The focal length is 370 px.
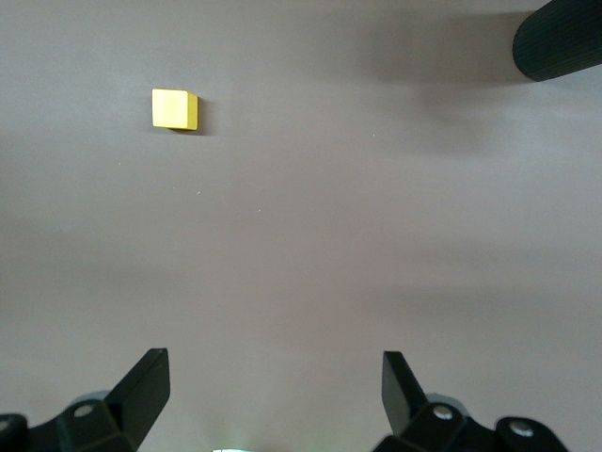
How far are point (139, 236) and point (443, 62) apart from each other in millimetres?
537

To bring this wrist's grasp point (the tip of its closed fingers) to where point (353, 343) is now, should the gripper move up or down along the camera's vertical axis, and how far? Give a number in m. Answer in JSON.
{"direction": "down", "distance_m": 0.135}

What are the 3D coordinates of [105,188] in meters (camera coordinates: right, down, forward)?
(-0.314, -0.061, 0.575)

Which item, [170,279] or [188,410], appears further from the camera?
[188,410]

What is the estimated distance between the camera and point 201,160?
1.843ft

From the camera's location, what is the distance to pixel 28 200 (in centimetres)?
58.2

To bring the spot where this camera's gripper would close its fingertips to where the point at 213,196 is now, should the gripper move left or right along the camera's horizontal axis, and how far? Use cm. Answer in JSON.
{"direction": "left", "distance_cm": 12.9}

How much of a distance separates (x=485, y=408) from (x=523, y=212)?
34.5 cm

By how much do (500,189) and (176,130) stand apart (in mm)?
505

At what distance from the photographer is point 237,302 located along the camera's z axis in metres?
0.605

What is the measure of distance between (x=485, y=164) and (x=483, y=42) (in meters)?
0.173

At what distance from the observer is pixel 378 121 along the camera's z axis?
0.542m

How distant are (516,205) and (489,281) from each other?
4.96 inches

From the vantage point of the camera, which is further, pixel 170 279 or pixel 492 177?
pixel 170 279

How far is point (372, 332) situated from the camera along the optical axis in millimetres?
608

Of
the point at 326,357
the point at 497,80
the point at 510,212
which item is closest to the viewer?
the point at 497,80

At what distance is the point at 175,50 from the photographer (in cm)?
53.2

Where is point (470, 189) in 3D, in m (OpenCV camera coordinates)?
(0.257, -0.058, 0.557)

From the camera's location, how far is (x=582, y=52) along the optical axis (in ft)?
1.256

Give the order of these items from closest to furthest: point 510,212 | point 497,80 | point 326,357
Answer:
point 497,80 → point 510,212 → point 326,357

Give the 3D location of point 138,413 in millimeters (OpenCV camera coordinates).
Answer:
(-56, 63, 122)

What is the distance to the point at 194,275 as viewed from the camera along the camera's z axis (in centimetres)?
59.8

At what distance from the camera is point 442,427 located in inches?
3.85

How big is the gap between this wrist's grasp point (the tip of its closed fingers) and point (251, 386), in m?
0.526

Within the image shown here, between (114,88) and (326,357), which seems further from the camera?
(326,357)

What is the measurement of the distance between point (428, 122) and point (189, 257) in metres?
0.427

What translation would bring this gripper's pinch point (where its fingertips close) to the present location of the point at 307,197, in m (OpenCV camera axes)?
(0.017, -0.107, 0.404)
